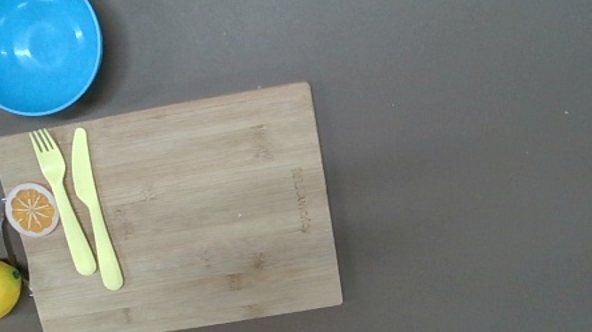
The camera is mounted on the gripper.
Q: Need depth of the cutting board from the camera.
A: 20.8 inches.
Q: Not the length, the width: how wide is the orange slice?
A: 2.1 inches.
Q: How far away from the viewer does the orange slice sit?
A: 21.0 inches.
